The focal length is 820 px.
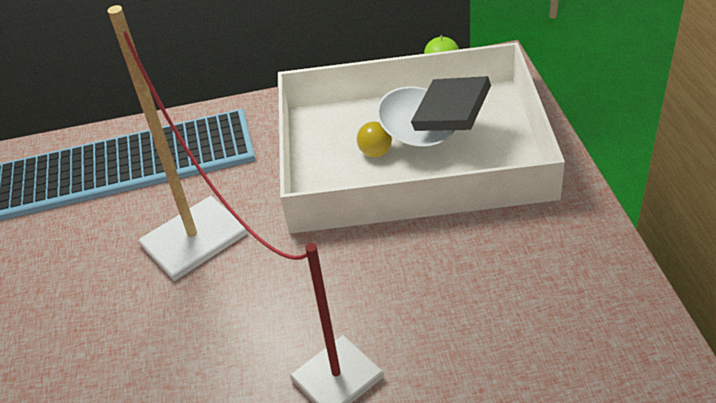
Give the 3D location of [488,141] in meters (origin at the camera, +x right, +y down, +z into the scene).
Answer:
(0.207, -0.094, 1.293)

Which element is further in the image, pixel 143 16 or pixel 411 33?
pixel 411 33

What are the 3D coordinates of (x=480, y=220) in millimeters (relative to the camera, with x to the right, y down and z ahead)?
(177, 27, 1178)

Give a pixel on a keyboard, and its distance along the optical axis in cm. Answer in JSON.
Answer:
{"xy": [121, 164], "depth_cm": 131.7}

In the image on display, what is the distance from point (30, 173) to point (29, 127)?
0.530 meters

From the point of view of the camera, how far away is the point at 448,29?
6.050 feet

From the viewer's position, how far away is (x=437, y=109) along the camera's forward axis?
1238 mm

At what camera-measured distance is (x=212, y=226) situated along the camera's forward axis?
1199 mm

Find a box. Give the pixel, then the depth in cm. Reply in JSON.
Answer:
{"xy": [451, 104], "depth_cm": 123.4}

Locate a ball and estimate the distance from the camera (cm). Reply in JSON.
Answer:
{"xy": [373, 139], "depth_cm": 125.2}

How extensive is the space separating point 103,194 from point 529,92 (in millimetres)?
691

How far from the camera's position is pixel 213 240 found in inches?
46.42

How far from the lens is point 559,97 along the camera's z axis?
269.9cm

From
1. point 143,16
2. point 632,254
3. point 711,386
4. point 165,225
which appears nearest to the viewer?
point 711,386

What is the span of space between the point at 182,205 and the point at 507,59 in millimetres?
597

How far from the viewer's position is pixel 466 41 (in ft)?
6.155

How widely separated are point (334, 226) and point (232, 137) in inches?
10.57

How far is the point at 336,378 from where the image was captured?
0.993 meters

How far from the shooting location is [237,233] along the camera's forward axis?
1186 mm
